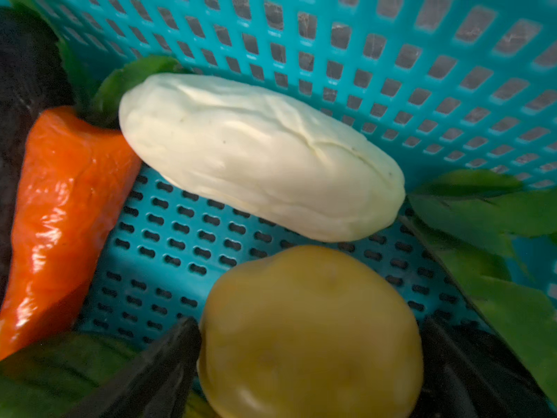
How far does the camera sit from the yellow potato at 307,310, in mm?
It's roughly 84 mm from the lens.

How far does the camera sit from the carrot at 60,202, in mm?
It's roughly 99 mm from the lens.

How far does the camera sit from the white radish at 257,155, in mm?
It's roughly 86 mm from the lens.

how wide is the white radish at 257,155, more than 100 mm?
no

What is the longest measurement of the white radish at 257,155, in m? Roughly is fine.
It measures roughly 0.12 m.

